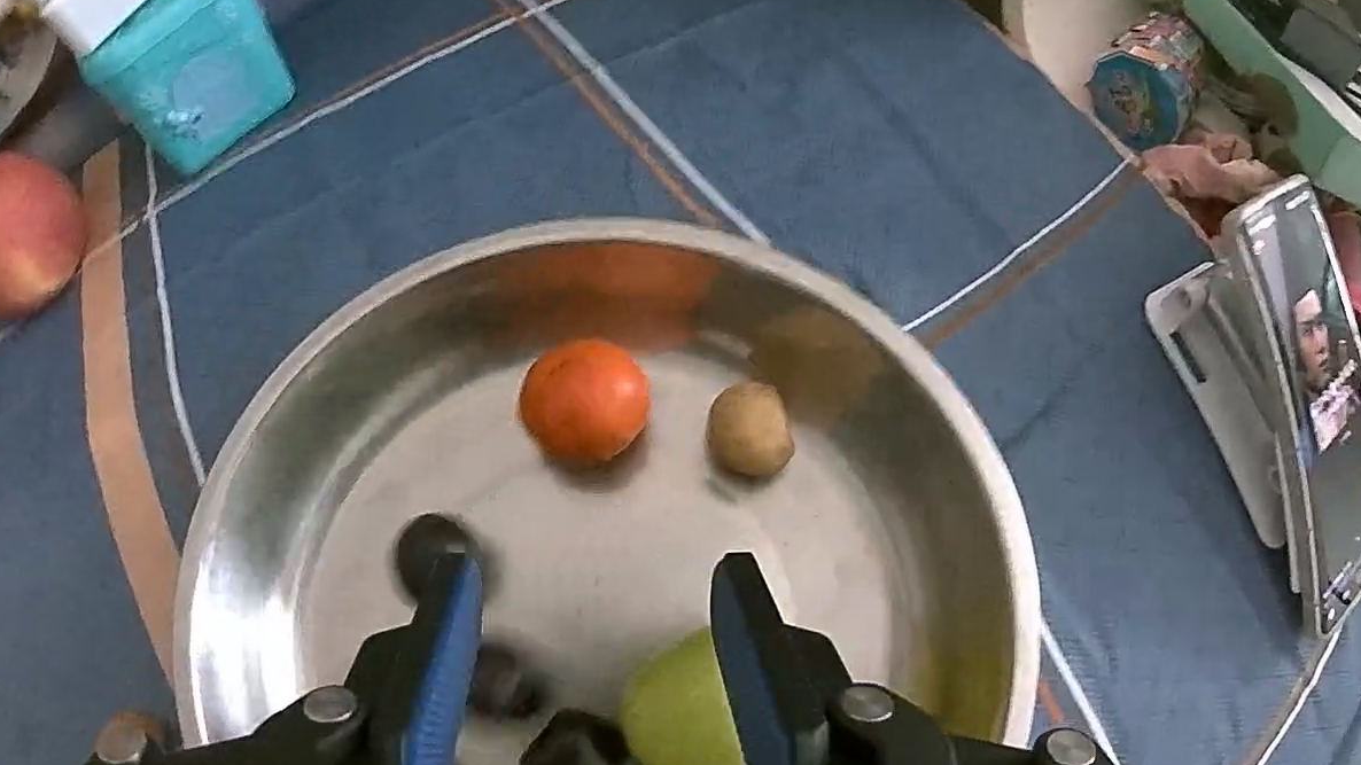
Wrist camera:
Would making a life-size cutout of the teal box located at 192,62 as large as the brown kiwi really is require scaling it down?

Yes

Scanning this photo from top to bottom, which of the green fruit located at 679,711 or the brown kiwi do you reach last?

The green fruit

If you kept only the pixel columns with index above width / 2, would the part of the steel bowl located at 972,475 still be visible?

Yes

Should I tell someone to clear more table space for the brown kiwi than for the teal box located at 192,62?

No

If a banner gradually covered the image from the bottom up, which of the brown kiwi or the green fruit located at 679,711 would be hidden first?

The green fruit

